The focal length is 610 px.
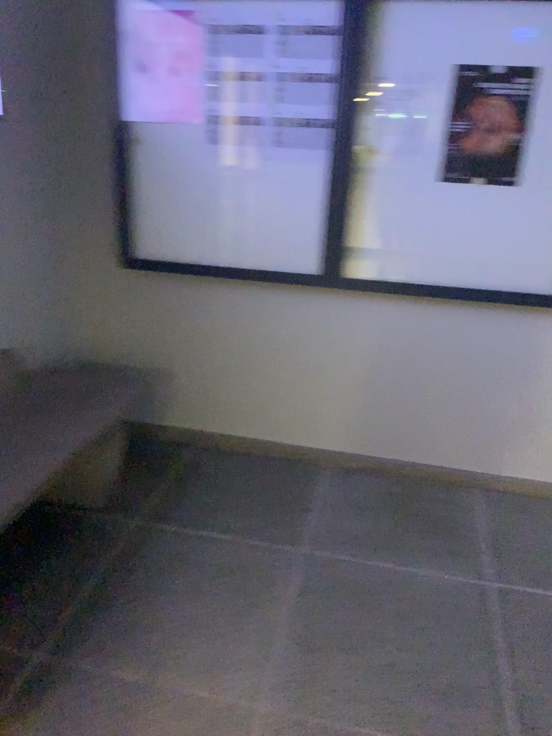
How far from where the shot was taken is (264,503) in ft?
8.52

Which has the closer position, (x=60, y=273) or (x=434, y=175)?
(x=434, y=175)

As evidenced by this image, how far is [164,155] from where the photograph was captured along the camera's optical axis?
102 inches

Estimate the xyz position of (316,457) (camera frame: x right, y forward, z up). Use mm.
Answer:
(198, 2910, -465)

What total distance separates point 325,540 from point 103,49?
2.18m

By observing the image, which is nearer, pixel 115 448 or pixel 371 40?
pixel 371 40

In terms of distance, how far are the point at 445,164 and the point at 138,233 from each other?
134cm

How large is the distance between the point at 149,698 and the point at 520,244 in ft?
6.75

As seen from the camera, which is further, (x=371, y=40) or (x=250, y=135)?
(x=250, y=135)

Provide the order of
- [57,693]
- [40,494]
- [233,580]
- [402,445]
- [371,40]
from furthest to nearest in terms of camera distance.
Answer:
1. [402,445]
2. [40,494]
3. [371,40]
4. [233,580]
5. [57,693]

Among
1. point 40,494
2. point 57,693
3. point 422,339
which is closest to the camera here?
point 57,693

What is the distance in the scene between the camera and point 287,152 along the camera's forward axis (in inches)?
97.8

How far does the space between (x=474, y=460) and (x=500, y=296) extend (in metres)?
0.77

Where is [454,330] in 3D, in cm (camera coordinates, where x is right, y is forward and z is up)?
(77, 260, 13)

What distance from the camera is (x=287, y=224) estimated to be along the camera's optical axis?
2.59 meters

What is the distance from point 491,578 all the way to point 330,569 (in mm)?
587

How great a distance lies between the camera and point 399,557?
229cm

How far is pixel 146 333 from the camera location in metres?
2.89

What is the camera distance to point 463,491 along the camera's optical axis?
2.74 metres

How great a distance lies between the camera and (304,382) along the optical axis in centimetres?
282

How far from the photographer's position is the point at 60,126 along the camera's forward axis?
263 centimetres

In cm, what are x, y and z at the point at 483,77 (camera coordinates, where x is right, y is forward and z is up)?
(77, 224, 104)

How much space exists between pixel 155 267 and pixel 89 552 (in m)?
1.25
